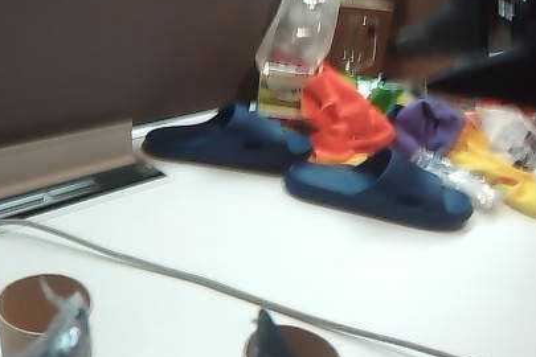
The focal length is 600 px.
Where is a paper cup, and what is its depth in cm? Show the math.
Position in the image: (24, 312)
Edge pixels: (17, 280), (47, 327)
Size in the image = √((47 - 17)² + (327 - 280)²) = 56 px
Physical size ≈ 4.6 cm
Depth = focal length · physical size / size in the image = 600 · 4.6 / 56 = 49.3 cm
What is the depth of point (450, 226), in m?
0.874
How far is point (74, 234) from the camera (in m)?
0.737
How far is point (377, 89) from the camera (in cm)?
111.9
